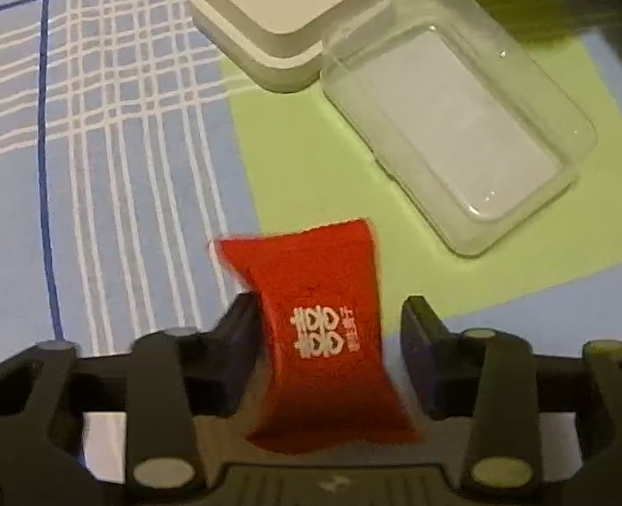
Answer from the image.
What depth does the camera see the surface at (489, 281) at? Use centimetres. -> Approx. 18.2cm.
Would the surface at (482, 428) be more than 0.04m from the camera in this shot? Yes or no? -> Yes.
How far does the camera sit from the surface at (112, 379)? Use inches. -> Approx. 3.8in.
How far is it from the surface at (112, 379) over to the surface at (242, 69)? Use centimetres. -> Approx. 14.4cm.
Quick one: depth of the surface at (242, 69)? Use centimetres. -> Approx. 20.7cm.
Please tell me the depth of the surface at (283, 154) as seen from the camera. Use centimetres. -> Approx. 19.7cm.
